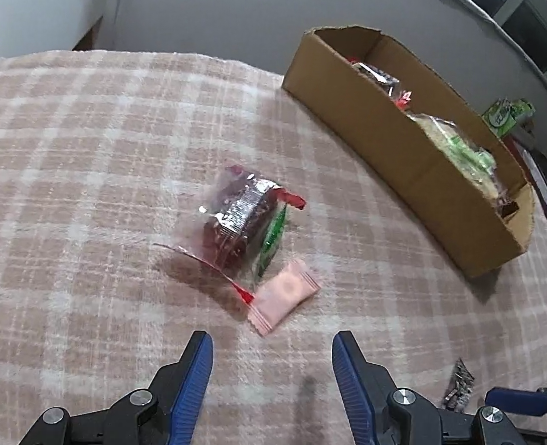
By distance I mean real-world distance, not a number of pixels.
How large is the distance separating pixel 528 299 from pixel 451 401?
0.212 m

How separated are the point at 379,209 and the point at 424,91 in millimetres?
206

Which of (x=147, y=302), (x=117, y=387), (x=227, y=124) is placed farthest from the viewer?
(x=227, y=124)

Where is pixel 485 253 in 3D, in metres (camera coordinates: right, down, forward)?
(0.172, 0.020, 0.207)

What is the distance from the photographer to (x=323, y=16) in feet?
1.901

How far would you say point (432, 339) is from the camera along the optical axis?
0.186 metres

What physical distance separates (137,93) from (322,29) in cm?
16.7

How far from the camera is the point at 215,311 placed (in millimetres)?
149

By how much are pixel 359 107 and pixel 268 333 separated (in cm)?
18.1

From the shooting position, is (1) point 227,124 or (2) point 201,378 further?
(1) point 227,124

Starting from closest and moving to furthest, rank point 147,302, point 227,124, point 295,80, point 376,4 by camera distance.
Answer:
point 147,302, point 227,124, point 295,80, point 376,4

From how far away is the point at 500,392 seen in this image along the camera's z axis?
15.5 cm

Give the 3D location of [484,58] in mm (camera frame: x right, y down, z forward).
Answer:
(585, -485, 629)

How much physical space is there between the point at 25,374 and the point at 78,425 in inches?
3.04

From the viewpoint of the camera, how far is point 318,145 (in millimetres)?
244

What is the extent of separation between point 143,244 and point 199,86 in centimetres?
14.9

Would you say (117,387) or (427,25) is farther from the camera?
(427,25)

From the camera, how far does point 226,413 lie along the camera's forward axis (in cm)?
12.3

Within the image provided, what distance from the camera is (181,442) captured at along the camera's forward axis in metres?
0.065

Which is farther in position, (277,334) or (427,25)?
(427,25)

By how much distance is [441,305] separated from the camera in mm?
206

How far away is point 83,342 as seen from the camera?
0.385ft

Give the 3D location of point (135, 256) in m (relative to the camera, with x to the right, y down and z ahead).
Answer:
(-0.072, 0.016, 0.150)
